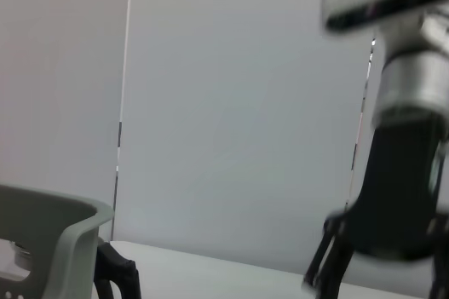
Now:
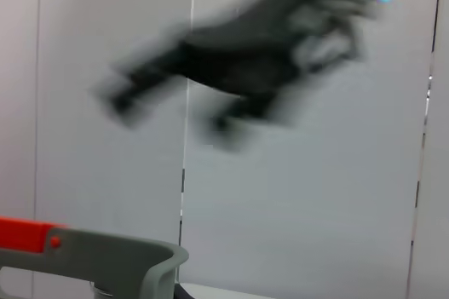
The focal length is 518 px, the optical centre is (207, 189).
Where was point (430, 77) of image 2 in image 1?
[373, 41]
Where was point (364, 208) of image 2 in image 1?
[302, 169]
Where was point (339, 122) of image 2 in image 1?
[282, 80]
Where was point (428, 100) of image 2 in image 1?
[369, 64]
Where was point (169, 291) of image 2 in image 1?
[90, 252]
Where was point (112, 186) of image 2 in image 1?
[40, 138]
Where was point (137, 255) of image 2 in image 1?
[58, 212]
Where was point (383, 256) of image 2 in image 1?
[318, 217]
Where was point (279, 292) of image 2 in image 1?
[215, 251]
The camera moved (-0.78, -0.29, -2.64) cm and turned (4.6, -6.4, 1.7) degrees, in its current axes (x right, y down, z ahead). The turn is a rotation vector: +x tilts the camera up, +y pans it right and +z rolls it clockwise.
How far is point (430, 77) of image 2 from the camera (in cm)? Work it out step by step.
Same point in image 1: (373, 41)
Lens distortion: small
Corrected for the turn = (373, 41) rotated by (-4.6, 6.4, -1.7) degrees = (431, 74)
Shift in y = 74 - 77 = -3 px, too small to triangulate
Depth ≈ 79.0 cm
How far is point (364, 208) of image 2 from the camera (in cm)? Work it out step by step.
Same point in image 1: (302, 169)
Lens distortion: small
Corrected for the turn = (302, 169) rotated by (-4.6, 6.4, -1.7) degrees = (363, 207)
Shift in x = 363 - 364 = -1 px, too small to triangulate
Depth ≈ 83.2 cm
